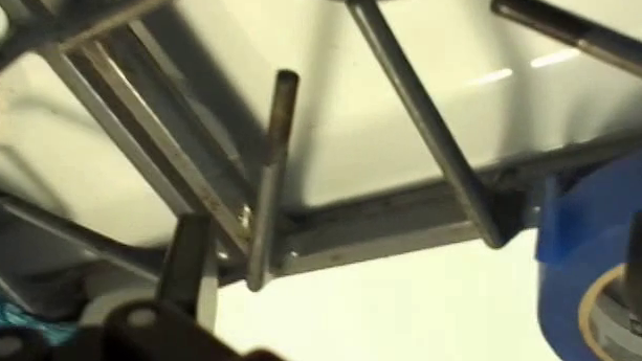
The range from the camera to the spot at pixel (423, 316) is 33.0 cm.
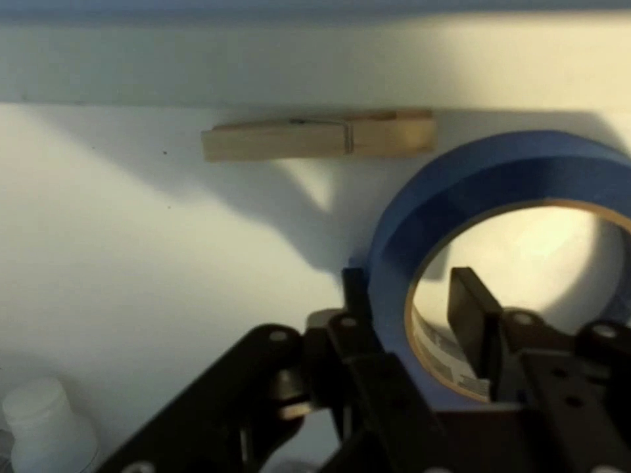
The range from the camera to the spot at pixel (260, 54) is 7.0 cm.
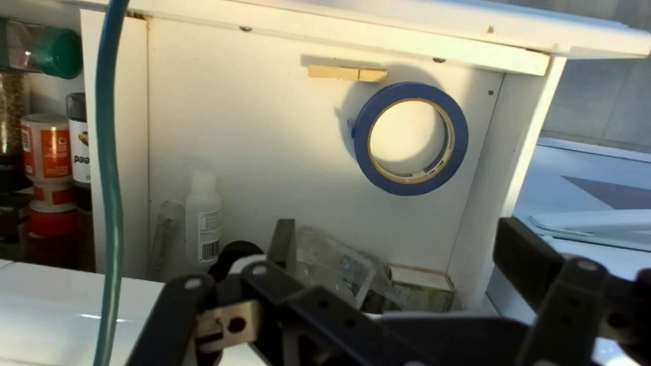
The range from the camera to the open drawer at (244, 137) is 37.8 cm.
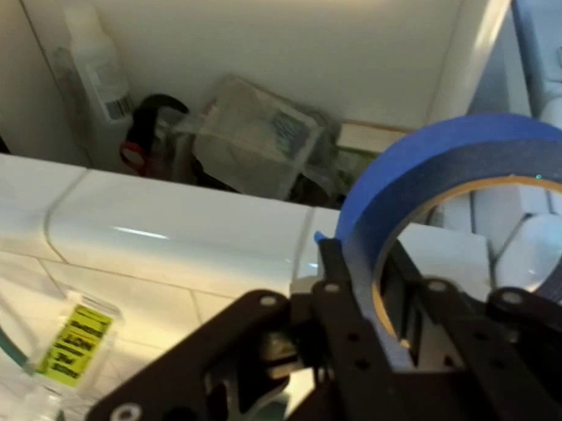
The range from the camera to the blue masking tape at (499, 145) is 12.4 cm.
